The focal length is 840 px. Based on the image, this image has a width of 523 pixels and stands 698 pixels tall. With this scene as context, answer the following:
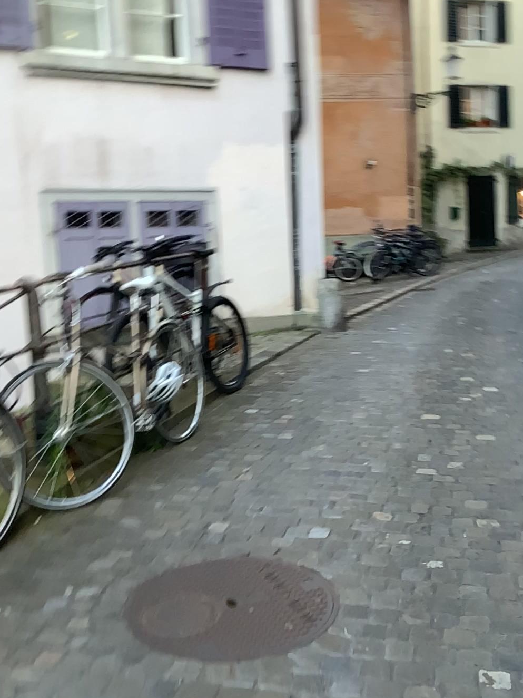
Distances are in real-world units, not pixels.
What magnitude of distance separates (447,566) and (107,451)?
204 centimetres

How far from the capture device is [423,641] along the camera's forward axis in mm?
2579

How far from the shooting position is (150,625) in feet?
9.04

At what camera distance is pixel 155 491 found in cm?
402

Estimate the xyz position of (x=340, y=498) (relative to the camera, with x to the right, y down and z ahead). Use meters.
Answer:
(0.35, 0.67, 3.77)

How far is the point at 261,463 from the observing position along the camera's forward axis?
4.36 meters

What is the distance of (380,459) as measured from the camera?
4.26 meters

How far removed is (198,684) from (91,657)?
0.38 metres

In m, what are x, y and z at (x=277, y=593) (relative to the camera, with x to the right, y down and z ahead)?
(0.05, 0.84, 2.93)

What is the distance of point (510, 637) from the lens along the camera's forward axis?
2571 millimetres

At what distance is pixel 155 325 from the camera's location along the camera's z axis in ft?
15.5

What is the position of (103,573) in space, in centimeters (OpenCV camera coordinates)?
(-58, 83, 313)

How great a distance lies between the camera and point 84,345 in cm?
454

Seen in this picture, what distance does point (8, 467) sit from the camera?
3.45 meters
